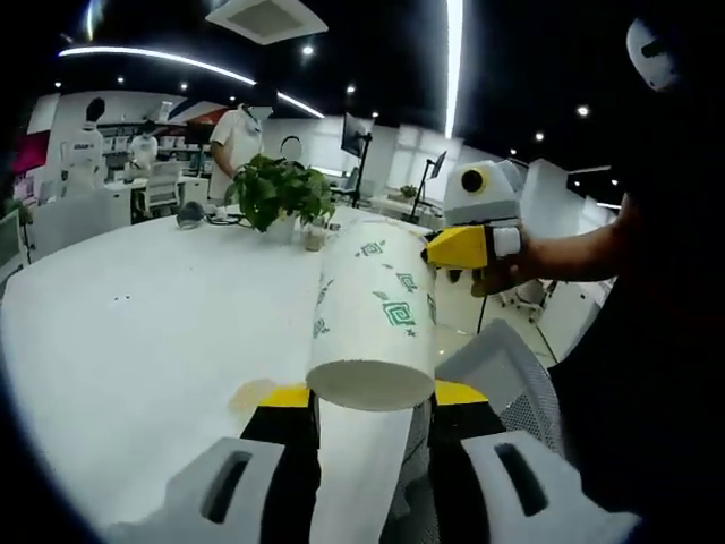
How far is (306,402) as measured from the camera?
8.5cm

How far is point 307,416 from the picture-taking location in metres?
0.08

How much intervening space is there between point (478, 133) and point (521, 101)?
1.91m

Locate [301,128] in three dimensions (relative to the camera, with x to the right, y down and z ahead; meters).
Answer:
(-1.742, -3.767, 5.350)

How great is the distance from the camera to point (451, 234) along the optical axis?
0.13 metres

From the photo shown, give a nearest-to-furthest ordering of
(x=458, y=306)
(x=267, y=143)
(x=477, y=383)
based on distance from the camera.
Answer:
(x=477, y=383) → (x=458, y=306) → (x=267, y=143)

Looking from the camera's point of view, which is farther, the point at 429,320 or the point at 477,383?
the point at 477,383

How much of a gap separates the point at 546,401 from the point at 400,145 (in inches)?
238.64

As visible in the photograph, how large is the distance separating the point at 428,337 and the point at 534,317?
3283mm

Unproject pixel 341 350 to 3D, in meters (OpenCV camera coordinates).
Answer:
(-0.009, 0.027, 0.079)

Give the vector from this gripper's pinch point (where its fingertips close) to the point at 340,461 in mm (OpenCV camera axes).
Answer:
(-30, 173, 90)

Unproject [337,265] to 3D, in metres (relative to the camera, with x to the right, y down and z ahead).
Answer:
(-0.015, -0.003, 0.114)

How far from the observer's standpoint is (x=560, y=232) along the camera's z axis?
3668mm

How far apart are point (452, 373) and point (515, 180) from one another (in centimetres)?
28.8

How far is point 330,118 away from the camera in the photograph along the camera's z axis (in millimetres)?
5161

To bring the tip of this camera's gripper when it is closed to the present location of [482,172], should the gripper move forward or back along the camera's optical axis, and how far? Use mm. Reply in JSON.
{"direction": "forward", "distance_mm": 76}

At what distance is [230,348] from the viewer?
0.33 metres

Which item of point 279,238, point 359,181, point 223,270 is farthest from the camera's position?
point 359,181

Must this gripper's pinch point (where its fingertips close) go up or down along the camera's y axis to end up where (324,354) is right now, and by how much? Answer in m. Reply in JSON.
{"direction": "up", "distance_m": 0.021}

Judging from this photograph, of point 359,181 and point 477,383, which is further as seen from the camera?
point 359,181

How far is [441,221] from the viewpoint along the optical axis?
320.9 cm

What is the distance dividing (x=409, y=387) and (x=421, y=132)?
6.15 m

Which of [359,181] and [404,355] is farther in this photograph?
[359,181]

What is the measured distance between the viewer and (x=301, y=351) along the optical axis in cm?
37.8

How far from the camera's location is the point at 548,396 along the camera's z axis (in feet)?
0.57

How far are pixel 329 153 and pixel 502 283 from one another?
6.05 meters

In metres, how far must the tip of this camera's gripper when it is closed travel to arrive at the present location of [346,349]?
0.05
